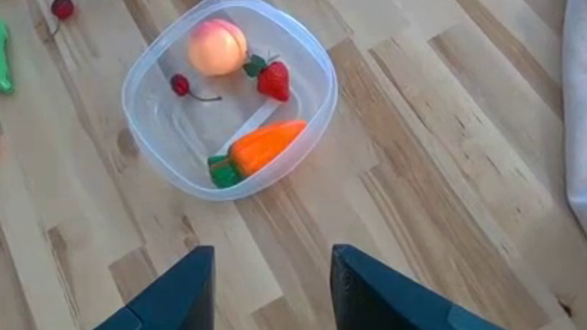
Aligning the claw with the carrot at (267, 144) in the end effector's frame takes 2.0cm to the right and 5.8cm down.
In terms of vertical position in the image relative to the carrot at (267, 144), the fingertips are further down.
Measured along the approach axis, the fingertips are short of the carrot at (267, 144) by 30.6cm.
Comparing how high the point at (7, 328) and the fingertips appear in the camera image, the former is lower.
